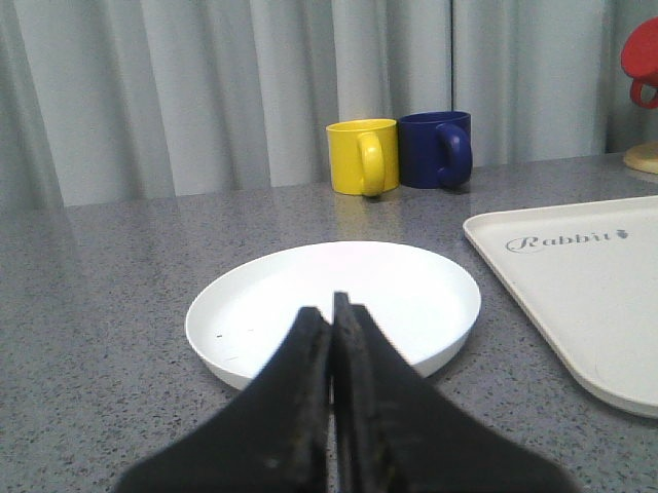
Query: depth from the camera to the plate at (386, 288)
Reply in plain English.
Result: The estimated depth of the plate at (386, 288) from the camera is 14.6in.
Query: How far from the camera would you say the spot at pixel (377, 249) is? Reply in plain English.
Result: The estimated depth of the spot at pixel (377, 249) from the camera is 16.0in.
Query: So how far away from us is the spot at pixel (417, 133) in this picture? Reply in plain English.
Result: The spot at pixel (417, 133) lies at roughly 23.7in from the camera.
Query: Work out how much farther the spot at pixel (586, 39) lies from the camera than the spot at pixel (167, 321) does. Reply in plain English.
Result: From the camera, the spot at pixel (586, 39) is more distant than the spot at pixel (167, 321) by 11.1in.
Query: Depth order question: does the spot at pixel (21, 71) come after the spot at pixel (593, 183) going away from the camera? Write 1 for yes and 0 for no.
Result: 1
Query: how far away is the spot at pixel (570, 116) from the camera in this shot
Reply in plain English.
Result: The distance from the camera to the spot at pixel (570, 116) is 26.7in.
